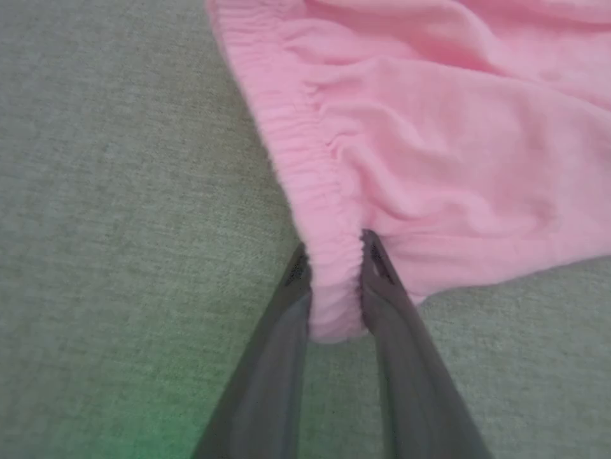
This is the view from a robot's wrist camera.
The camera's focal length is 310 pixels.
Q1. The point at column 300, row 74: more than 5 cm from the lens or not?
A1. Yes

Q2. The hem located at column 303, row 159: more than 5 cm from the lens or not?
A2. Yes

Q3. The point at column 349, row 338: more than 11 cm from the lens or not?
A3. No

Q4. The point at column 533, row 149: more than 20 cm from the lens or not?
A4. No

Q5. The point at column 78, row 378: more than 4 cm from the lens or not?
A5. Yes

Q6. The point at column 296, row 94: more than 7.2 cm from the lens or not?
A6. Yes

